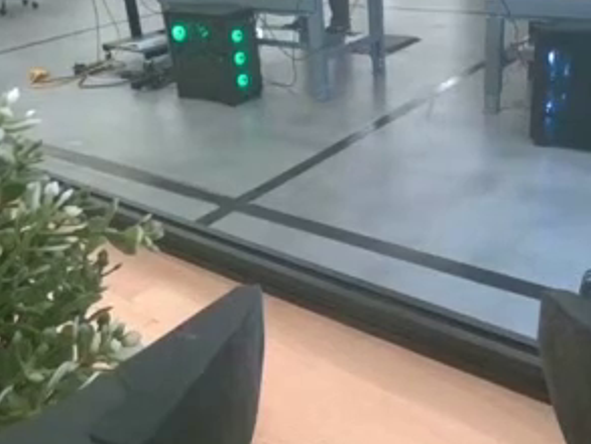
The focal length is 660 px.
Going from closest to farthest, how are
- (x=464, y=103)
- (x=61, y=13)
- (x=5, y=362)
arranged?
(x=5, y=362) < (x=464, y=103) < (x=61, y=13)

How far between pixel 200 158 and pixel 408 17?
1.848 meters

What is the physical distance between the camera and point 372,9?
358.7 cm

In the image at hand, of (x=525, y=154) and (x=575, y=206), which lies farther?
(x=525, y=154)

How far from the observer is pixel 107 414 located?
0.217 ft

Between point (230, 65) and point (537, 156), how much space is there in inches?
63.62

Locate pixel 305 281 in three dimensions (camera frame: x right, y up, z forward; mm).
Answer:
(7, -36, 399)

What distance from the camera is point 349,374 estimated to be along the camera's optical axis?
0.336 meters

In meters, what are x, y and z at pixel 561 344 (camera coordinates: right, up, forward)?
(0.040, -0.018, 0.094)

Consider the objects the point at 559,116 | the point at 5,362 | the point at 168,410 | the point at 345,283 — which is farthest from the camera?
the point at 559,116

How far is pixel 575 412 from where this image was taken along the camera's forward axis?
0.291 ft

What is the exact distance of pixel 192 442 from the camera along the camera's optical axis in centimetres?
7.2

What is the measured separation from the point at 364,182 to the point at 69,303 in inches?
94.10

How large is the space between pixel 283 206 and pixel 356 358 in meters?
2.057

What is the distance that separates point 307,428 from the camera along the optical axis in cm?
30.5

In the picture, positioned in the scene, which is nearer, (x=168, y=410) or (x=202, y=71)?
(x=168, y=410)

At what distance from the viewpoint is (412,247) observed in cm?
207.0

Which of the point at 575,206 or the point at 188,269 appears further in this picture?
the point at 575,206

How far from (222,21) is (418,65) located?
3.751 ft

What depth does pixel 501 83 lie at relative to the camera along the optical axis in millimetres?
3030

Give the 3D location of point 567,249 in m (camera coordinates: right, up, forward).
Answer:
(0.845, -0.084, 1.955)

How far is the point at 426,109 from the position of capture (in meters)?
3.200

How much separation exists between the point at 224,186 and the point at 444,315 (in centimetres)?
225.6
